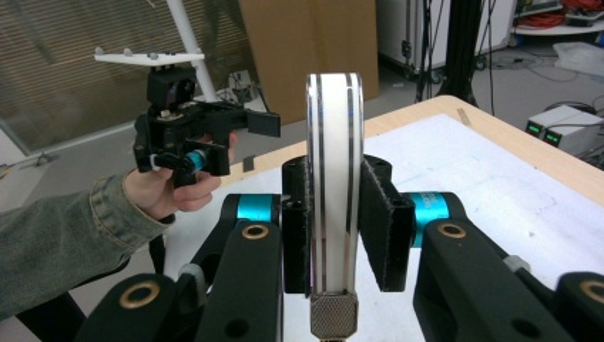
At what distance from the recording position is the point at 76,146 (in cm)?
234.0

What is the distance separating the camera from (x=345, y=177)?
0.297ft

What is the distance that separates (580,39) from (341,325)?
2888 millimetres

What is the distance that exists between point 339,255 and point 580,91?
7.346 ft

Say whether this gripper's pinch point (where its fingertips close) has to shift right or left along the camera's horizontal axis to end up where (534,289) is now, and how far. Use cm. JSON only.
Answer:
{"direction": "right", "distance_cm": 3.9}

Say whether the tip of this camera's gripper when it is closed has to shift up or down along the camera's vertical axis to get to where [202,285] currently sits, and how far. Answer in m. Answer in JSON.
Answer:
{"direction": "down", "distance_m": 0.017}

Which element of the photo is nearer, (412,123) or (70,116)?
(412,123)

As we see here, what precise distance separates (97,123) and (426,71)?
2.29m

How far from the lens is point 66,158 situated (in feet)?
7.20

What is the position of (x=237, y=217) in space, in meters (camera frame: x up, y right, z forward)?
(-0.013, -0.018, 0.085)

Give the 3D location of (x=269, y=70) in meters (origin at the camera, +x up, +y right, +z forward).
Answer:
(0.565, -0.177, 1.735)

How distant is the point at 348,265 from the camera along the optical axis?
0.307 ft

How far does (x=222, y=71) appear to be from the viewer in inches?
85.61

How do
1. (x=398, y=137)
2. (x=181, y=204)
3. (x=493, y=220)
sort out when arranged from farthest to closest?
(x=398, y=137)
(x=493, y=220)
(x=181, y=204)

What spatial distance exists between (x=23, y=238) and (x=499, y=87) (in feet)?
7.34

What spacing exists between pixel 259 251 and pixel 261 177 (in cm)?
45.3

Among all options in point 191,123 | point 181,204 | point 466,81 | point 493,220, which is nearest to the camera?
point 191,123

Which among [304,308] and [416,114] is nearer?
[304,308]

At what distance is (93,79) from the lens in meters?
2.12

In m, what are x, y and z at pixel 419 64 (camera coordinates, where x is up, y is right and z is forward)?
(0.679, 0.754, 1.969)

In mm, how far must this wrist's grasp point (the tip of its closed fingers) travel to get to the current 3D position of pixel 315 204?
20

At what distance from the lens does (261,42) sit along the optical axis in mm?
1641

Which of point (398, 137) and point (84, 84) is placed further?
point (84, 84)

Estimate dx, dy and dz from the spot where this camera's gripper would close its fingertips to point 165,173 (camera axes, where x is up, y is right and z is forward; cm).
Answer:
(0.6, -14.8, 20.3)

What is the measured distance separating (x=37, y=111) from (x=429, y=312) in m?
2.82

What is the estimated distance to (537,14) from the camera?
2170 millimetres

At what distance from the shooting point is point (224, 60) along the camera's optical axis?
7.011 ft
